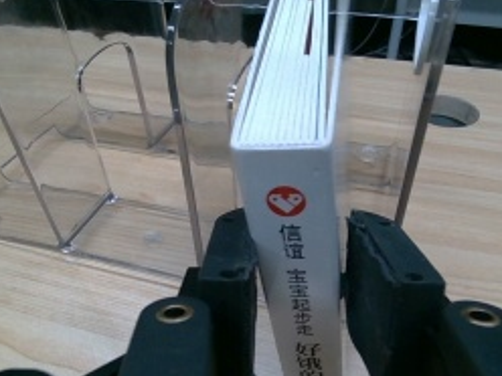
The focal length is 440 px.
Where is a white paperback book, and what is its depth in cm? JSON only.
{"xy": [284, 132], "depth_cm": 7.3}
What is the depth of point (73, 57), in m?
0.209
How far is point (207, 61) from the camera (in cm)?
16.4
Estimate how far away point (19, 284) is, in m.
0.220
